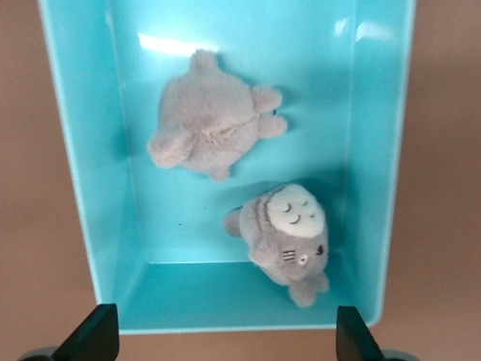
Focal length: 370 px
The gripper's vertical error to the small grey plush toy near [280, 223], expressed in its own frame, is 1.6 centimeters up.
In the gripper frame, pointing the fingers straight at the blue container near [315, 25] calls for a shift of 6.8 centimeters right and 19.2 centimeters up.
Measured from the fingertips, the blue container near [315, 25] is 27.6 centimeters away.
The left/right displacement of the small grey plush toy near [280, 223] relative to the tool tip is 3.6 centimeters right.
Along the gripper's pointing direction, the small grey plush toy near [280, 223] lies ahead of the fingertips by 16.4 centimeters.
